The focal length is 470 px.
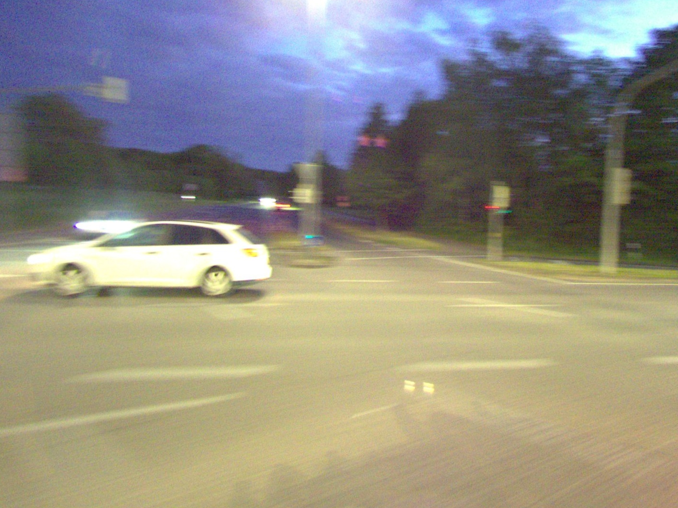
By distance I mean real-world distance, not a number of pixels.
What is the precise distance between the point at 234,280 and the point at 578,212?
2558 centimetres

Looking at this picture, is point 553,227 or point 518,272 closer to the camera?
point 518,272

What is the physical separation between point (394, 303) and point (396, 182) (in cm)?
2924

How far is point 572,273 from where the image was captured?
564 inches

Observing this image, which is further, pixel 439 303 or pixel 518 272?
pixel 518 272

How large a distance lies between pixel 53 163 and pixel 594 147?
1697 inches

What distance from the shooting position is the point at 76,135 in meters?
51.4

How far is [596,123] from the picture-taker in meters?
24.9

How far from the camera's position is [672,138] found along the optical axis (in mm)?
22599

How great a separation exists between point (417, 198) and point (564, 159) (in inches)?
665

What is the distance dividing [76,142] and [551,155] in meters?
46.9

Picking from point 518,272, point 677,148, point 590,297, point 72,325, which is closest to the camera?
point 72,325

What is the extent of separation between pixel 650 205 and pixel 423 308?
962 inches

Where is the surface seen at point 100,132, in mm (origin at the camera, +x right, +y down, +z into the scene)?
(-25654, -12657, 52974)

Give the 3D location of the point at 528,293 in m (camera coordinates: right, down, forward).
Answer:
(4.35, 0.87, 10.63)

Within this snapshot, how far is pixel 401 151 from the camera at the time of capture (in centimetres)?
4428

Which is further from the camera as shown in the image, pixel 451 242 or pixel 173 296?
pixel 451 242

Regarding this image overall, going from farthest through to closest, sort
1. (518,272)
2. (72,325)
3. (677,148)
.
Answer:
1. (677,148)
2. (518,272)
3. (72,325)

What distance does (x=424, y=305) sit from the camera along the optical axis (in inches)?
345

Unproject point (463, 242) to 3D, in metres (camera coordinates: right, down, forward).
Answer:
(8.75, -0.77, 32.71)

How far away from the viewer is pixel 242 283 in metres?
9.18

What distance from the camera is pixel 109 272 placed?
8.89 m

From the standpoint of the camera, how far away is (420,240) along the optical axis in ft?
109
